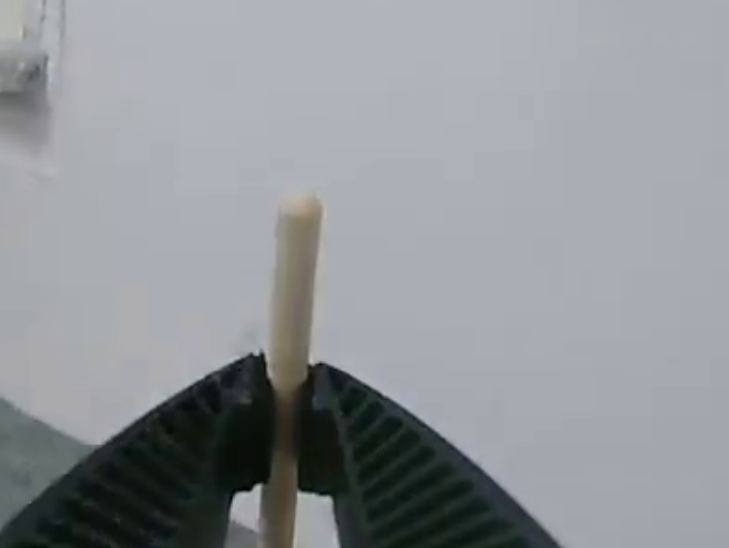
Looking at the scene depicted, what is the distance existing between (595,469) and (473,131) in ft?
0.534

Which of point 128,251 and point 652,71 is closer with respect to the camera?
point 652,71

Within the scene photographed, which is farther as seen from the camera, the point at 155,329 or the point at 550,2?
the point at 155,329

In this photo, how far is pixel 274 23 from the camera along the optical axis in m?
0.418

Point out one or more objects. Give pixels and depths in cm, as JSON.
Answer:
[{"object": "white wall", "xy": [567, 98], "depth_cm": 36.5}]

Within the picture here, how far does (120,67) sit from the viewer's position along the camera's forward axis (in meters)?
0.467

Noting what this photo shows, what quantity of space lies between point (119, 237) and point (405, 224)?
0.187 metres

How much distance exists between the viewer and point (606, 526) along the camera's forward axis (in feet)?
1.310

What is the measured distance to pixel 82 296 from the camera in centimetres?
52.1

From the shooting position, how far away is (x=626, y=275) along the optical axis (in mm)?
371

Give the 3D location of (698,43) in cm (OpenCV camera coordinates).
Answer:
(13.4, -9.3, 34.0)

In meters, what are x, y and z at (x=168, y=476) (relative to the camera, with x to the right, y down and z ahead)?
(-0.022, 0.023, 0.096)

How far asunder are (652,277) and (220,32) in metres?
0.246

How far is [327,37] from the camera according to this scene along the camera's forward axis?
0.407 meters

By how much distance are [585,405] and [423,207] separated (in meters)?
0.116

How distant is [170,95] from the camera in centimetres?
45.6

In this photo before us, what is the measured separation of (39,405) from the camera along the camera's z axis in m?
0.564
